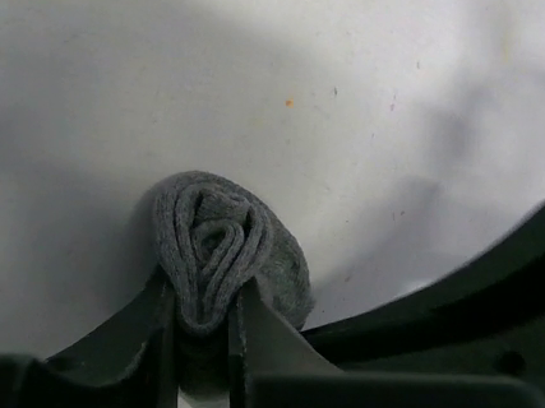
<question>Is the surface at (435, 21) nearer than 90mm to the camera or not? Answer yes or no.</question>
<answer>No</answer>
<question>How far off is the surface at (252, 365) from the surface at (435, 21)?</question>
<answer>Just about 177mm.</answer>
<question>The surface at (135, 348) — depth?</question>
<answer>Estimated at 80mm.</answer>
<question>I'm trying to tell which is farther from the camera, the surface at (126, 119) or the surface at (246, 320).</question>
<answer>The surface at (126, 119) is farther.</answer>
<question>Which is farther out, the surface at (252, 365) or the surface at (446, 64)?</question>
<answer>Probably the surface at (446, 64).</answer>
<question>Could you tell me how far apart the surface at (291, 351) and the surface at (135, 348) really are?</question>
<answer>Around 26mm, point to point.</answer>
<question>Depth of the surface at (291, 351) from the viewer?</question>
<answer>It's 82mm away.</answer>
